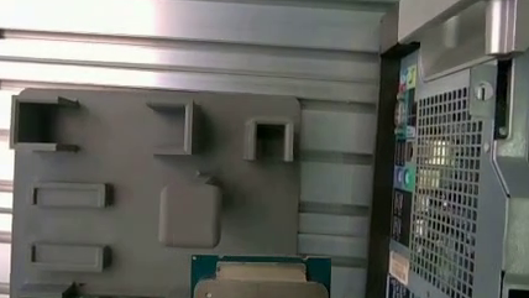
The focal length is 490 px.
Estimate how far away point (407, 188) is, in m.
0.331
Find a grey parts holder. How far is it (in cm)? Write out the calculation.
Position in the image: (129, 162)
Edge pixels: (14, 224), (297, 228)
Size in the image = √((297 - 14)² + (228 - 224)²) = 283 px
True size ≈ 21.6 cm
Distance = focal length × true size / size in the image = 490 × 21.6 / 283 = 37.4 cm
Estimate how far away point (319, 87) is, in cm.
37.9
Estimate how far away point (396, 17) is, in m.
0.329
